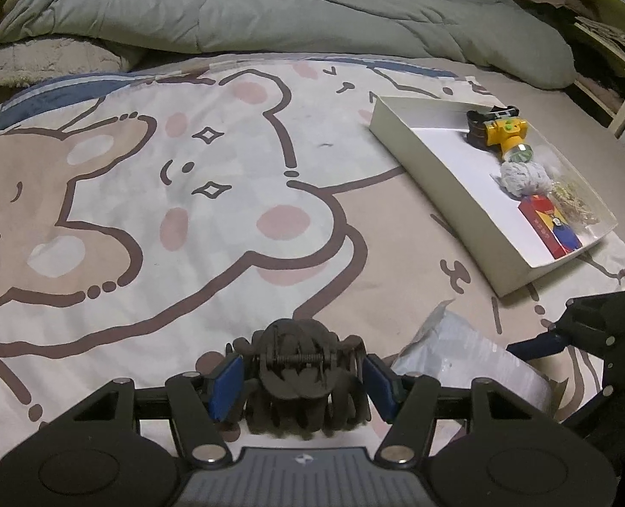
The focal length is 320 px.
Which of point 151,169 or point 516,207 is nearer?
point 151,169

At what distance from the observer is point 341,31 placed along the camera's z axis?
57.1 cm

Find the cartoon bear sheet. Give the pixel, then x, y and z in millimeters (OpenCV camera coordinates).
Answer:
(175, 187), at (-133, -67, 289)

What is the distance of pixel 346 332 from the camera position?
0.214m

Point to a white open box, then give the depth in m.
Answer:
(440, 179), 0.295 m

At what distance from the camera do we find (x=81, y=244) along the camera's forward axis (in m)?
0.230

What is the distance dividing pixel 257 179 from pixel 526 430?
292 mm

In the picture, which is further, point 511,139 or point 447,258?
point 511,139

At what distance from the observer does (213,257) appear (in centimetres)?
24.0

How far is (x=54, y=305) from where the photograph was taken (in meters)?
0.188

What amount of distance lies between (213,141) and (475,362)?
33.3 cm

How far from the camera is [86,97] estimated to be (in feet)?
1.172

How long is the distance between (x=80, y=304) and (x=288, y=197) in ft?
0.664

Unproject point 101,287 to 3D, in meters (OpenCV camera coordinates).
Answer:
(-0.164, 0.023, 0.209)

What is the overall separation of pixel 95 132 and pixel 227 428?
384mm

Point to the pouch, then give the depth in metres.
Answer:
[470,359], 0.196 metres

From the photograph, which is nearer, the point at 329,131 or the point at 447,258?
the point at 447,258

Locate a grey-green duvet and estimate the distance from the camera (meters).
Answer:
(304,13), 0.535 meters

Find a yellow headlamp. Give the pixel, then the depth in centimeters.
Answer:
[502, 132], 37.8 centimeters

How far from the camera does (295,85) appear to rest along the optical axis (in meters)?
0.407

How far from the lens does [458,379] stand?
0.615 feet

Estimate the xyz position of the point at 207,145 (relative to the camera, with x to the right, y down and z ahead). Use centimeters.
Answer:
(-11.5, -12.2, 32.7)
